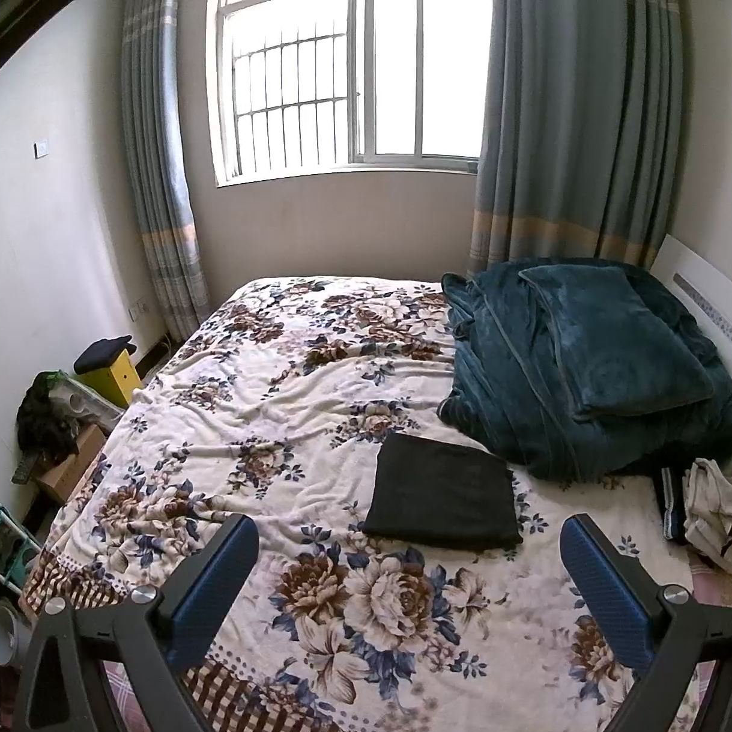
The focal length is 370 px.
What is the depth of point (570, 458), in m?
0.750
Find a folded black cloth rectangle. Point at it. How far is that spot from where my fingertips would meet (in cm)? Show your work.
Where the fingertips would meet: at (408, 497), depth ≈ 13.1 cm
Folded black cloth rectangle: at (442, 493), depth ≈ 74.5 cm
Ahead = object depth − fingertip depth = 74.5 − 13.1 = 61.4 cm
Right of the fingertips ≈ 7.1 cm
Down from the fingertips ≈ 15.4 cm
Total distance = √(ahead² + right² + down²) = √(61.4² + 7.1² + 15.4²) = 63.7 cm
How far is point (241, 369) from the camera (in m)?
1.072
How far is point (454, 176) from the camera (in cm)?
140.7
